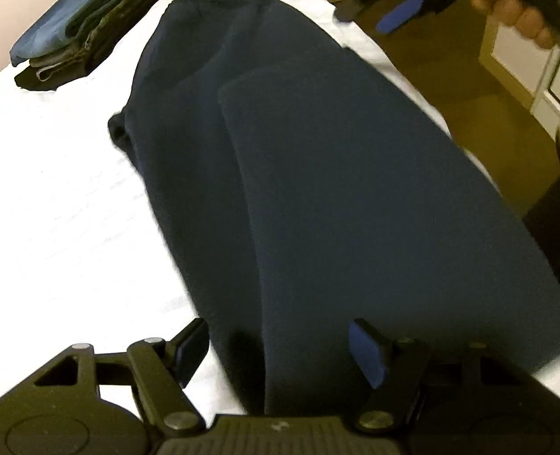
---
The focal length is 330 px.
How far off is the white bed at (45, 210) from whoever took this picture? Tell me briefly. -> The depth is 29.4cm.
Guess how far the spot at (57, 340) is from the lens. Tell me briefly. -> I'd estimate 22.0cm.
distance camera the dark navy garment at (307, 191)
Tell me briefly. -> 18.9cm from the camera.
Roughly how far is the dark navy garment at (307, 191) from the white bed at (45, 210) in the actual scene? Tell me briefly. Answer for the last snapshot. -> Looks like 29.2cm.
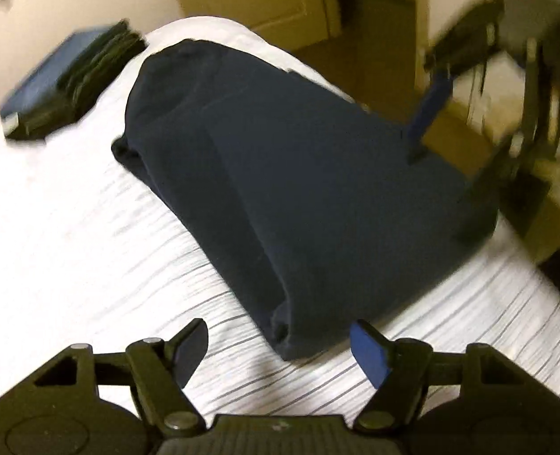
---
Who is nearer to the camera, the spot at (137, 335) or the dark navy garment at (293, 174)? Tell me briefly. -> Looks like the spot at (137, 335).
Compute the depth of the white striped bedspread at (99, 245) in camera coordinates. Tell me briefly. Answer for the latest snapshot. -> Roughly 30.3cm.
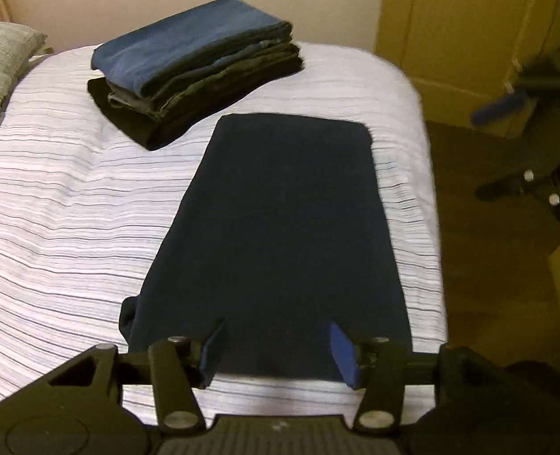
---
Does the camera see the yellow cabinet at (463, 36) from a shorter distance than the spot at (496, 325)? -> no
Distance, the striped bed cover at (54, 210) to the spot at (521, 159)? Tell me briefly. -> Somewhere around 173.4cm.
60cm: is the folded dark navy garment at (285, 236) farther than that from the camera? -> no
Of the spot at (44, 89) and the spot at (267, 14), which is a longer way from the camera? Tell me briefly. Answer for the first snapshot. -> The spot at (44, 89) is the more distant one.
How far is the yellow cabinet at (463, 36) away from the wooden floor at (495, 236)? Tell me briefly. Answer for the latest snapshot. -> About 79.4cm, straight-line.
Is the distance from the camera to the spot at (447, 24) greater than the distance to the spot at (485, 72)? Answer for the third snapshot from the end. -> yes
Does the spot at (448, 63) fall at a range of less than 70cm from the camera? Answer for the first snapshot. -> no
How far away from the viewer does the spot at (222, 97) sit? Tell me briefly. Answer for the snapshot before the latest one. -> Looks like 36.6cm.
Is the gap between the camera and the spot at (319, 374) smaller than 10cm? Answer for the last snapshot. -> no
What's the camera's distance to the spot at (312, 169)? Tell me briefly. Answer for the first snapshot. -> The spot at (312, 169) sits about 19.5cm away.
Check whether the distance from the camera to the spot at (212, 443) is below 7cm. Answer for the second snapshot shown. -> yes
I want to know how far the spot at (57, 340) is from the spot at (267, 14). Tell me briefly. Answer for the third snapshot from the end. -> Just about 37.0cm.
